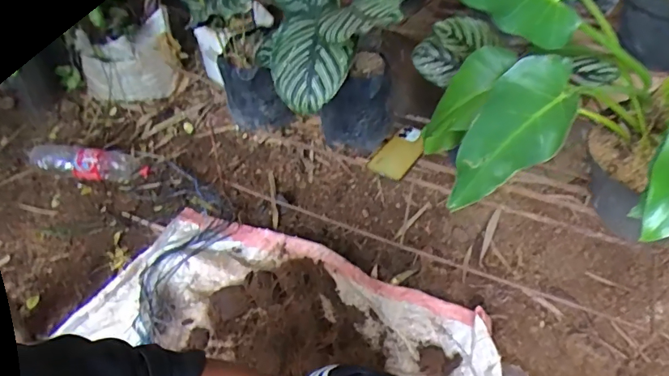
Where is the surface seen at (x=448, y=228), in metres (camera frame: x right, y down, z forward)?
(0.297, 0.105, 1.209)

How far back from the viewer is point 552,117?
529mm

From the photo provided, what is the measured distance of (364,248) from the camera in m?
1.132

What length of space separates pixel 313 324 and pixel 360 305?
0.449 feet

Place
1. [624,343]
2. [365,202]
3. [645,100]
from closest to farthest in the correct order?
[645,100] < [624,343] < [365,202]

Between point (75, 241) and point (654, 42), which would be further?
point (75, 241)

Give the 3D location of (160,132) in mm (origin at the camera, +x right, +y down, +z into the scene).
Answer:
(-546, -174, 1458)

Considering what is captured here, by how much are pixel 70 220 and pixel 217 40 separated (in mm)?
711

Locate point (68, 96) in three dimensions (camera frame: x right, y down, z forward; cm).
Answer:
(-87.7, -30.0, 152.8)

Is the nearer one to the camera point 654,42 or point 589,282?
point 654,42

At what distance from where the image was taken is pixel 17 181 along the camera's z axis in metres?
1.283

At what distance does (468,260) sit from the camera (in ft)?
3.655

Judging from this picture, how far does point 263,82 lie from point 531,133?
1.848ft

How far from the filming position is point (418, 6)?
111.9cm

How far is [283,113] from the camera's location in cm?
96.2

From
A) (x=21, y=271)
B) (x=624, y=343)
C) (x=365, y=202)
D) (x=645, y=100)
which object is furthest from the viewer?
(x=365, y=202)

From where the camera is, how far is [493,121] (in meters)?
0.524

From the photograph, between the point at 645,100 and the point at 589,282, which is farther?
the point at 589,282

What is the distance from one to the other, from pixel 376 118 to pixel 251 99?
26.7cm

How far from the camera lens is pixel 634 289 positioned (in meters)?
1.053

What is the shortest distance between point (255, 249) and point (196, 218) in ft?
0.681

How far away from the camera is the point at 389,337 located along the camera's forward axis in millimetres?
949

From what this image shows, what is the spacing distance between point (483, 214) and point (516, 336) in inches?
14.07
